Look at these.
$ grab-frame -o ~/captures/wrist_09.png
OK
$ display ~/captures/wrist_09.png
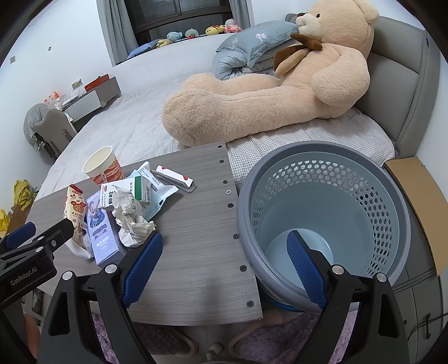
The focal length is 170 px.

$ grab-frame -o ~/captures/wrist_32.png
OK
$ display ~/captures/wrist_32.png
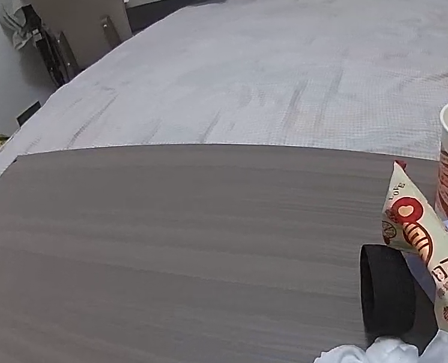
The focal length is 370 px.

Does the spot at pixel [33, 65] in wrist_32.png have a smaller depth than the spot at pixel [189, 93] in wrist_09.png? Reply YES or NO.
NO
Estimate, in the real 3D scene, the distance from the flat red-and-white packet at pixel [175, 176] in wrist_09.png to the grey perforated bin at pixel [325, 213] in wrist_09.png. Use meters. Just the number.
0.32
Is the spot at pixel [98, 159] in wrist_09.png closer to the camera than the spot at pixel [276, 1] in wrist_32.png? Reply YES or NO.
YES
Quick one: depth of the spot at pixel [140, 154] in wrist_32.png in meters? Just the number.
0.38
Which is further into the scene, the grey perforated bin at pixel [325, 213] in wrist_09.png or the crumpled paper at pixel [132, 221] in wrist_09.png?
grey perforated bin
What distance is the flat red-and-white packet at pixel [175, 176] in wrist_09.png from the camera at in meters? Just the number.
0.27
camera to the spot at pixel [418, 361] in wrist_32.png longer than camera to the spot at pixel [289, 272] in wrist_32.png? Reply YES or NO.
NO
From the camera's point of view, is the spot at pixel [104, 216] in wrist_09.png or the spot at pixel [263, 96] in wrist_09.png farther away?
spot at pixel [263, 96] in wrist_09.png
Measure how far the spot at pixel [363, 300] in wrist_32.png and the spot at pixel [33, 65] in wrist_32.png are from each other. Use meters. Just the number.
1.91
